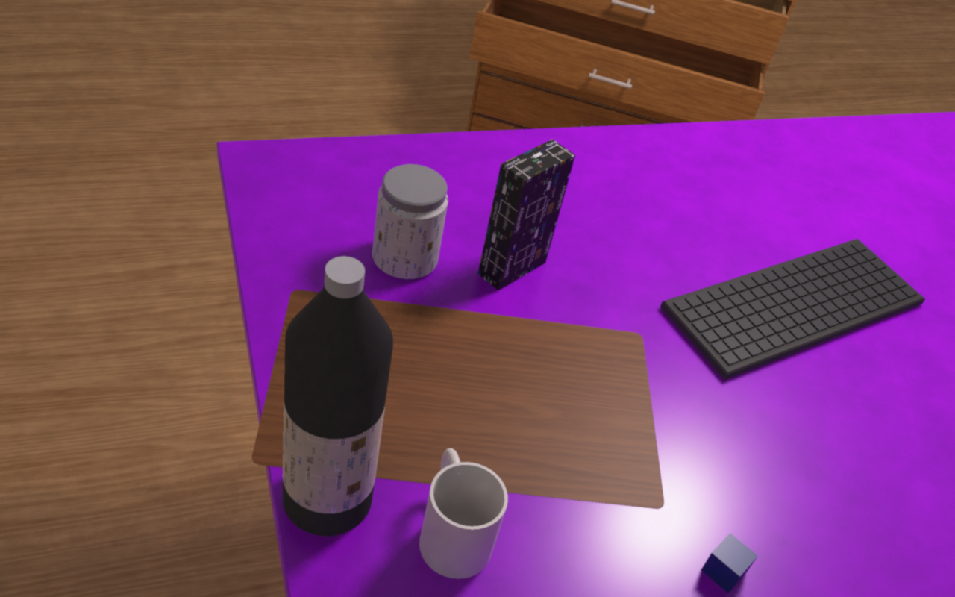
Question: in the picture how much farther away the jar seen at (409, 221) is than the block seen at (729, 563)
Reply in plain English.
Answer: 7.2 in behind.

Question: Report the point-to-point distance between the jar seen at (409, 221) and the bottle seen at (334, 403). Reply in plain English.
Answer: Straight line: 14.9 in.

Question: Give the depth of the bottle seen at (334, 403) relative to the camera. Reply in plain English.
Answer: 30.4 in or so.

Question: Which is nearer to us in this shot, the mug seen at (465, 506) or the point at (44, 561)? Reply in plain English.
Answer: That would be the mug seen at (465, 506).

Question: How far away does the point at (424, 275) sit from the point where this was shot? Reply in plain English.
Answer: Somewhere near 46.5 in.

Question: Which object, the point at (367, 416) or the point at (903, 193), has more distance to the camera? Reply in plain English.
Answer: The point at (903, 193), it's more distant.

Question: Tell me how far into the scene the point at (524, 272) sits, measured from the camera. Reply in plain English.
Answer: Somewhere near 47.7 in.

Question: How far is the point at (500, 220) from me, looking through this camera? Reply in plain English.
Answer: The depth is 44.4 in.

